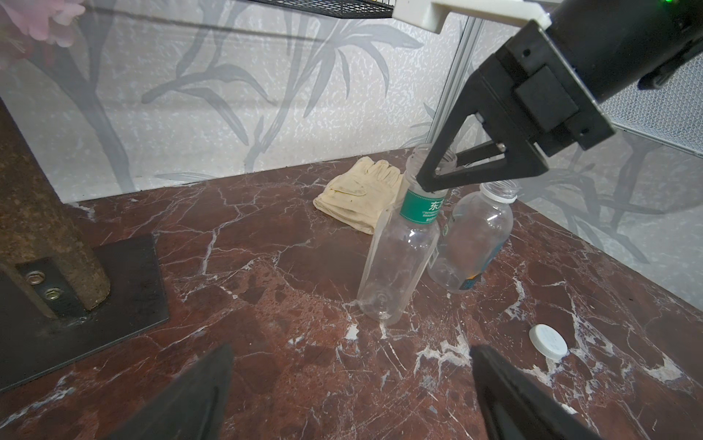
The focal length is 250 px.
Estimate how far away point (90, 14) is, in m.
0.311
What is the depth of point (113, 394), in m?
0.216
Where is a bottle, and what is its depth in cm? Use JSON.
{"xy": [406, 235], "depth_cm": 22.6}
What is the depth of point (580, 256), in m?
0.488
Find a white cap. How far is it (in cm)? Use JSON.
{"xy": [547, 341], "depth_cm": 31.8}
